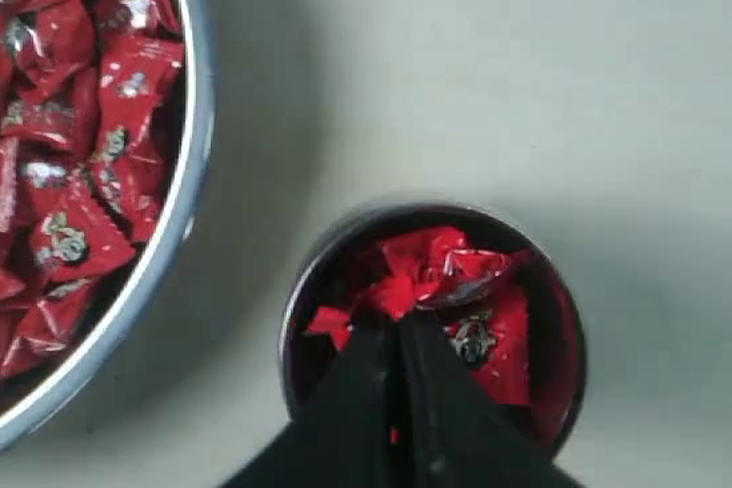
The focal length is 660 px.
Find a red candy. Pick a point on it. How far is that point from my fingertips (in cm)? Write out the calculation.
Where the fingertips would meet: at (397, 358), depth ≈ 12.0 cm
Red candy: at (75, 244), depth ≈ 19.4 cm
Ahead = object depth - fingertip depth = 19.4 - 12.0 = 7.4 cm
Right of the fingertips ≈ -9.5 cm
Down from the fingertips ≈ -1.4 cm
Total distance = √(ahead² + right² + down²) = √(7.4² + (-9.5)² + (-1.4)²) = 12.1 cm
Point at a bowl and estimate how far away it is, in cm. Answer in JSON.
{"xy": [34, 399], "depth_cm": 17.5}
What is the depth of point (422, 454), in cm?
7.3
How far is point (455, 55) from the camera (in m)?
0.22
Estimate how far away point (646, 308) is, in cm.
21.9
